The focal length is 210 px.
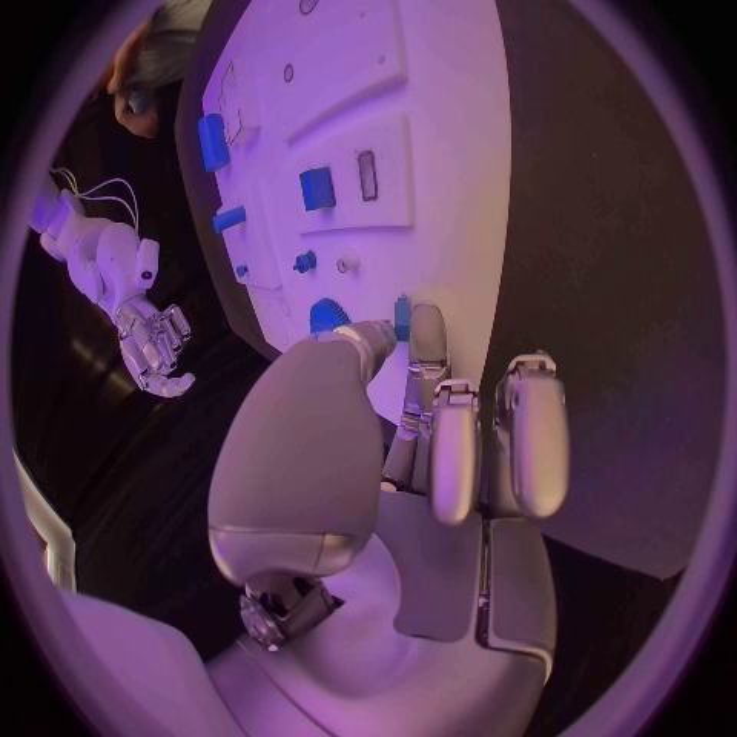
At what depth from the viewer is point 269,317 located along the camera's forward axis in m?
0.326

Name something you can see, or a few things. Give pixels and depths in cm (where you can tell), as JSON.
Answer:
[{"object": "board", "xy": [446, 92]}, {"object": "small blue peg", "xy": [404, 315], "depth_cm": 14.3}]

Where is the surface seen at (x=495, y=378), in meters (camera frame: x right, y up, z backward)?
(0.088, -0.005, -0.134)

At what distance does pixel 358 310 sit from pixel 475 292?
0.103m

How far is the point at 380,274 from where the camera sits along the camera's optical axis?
0.151 metres

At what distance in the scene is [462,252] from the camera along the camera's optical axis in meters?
0.106

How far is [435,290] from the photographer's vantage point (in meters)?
0.131

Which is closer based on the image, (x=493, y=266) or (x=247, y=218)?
(x=493, y=266)

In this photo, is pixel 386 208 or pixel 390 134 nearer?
pixel 390 134

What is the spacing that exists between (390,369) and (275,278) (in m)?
0.170

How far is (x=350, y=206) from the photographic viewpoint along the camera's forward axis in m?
0.126

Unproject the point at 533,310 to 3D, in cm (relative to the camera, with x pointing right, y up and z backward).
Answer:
(9.3, 2.7, -9.8)

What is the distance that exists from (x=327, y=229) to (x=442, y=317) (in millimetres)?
103

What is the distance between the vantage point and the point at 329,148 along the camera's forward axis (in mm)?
109

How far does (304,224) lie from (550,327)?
19.4 cm

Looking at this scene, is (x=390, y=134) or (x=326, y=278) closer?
(x=390, y=134)

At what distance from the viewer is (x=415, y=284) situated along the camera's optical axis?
13.7 cm

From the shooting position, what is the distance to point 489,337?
123 millimetres
